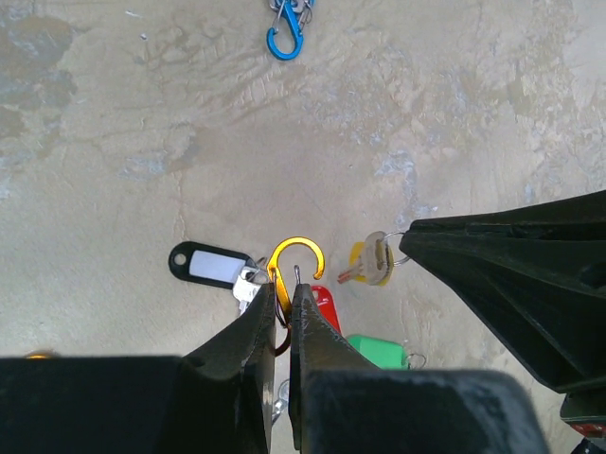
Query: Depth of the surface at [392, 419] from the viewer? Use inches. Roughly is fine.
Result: Approximately 1 inch.
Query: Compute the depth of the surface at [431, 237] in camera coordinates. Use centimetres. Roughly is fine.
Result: 15 centimetres.
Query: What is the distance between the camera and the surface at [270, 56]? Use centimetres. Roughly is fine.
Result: It's 22 centimetres away.
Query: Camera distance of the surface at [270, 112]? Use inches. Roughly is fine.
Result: Around 9 inches.
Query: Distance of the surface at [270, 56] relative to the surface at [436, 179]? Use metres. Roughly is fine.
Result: Around 0.14 metres, point to point.
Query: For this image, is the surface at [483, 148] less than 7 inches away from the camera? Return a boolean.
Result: False
